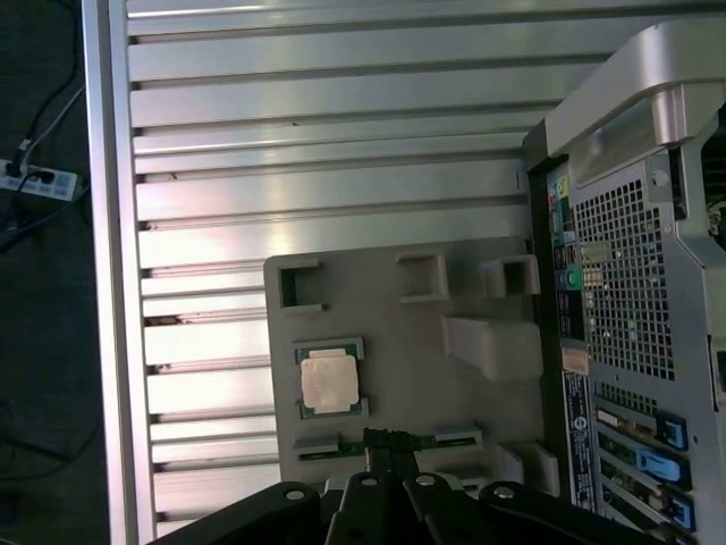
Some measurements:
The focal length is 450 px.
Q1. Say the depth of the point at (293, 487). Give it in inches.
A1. 4.2in.

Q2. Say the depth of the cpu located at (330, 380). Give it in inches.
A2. 13.6in.

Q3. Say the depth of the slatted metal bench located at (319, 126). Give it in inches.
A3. 14.8in.

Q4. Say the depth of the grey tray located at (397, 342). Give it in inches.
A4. 14.3in.

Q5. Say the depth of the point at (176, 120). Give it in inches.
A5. 14.7in.

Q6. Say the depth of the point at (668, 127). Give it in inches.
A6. 8.6in.

